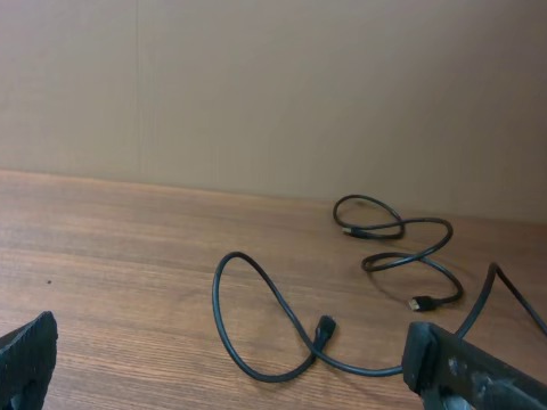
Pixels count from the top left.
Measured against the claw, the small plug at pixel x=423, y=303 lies right.
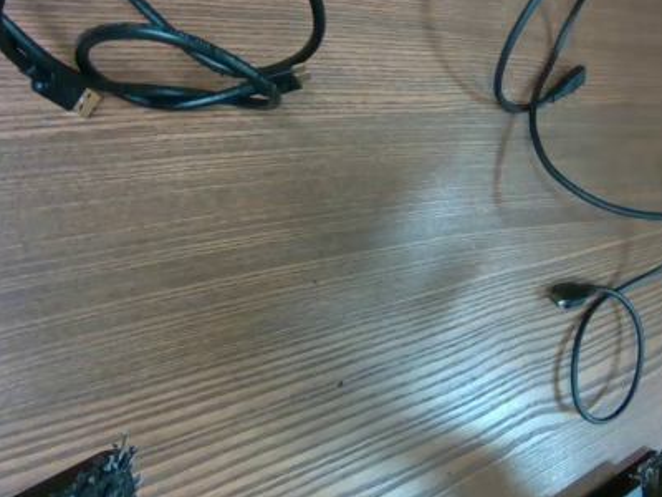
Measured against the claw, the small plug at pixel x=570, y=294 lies right.
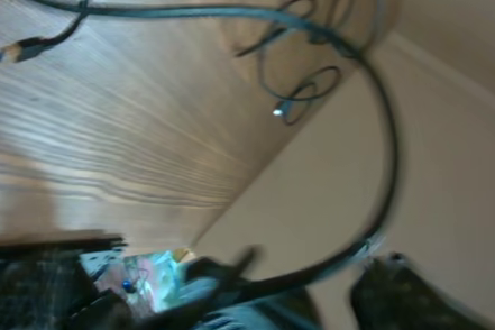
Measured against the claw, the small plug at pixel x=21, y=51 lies left.
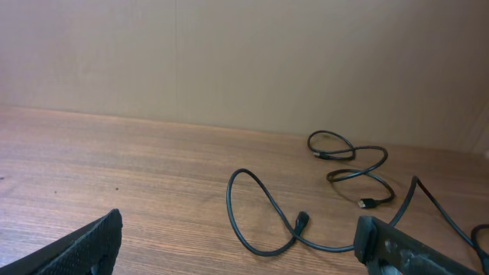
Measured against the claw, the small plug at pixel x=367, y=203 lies right.
